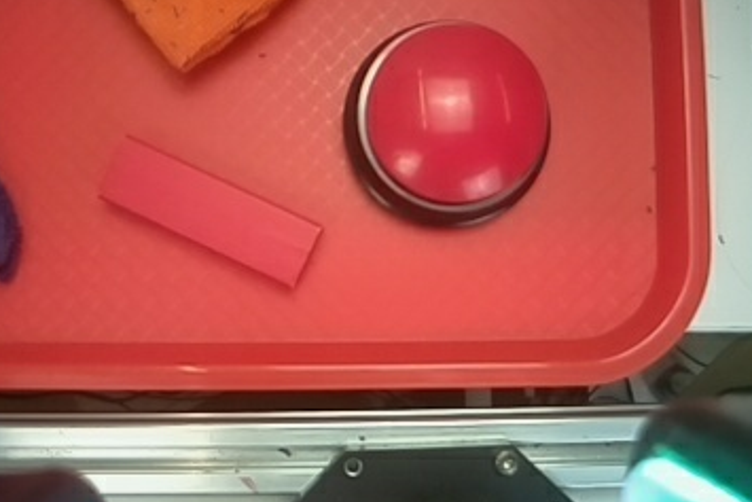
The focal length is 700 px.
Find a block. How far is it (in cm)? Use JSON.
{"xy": [210, 208], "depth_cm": 27.2}
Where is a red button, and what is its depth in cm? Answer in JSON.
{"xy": [450, 121], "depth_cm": 25.9}
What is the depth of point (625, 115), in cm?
28.8
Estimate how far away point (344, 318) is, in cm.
28.1
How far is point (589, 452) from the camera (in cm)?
27.1
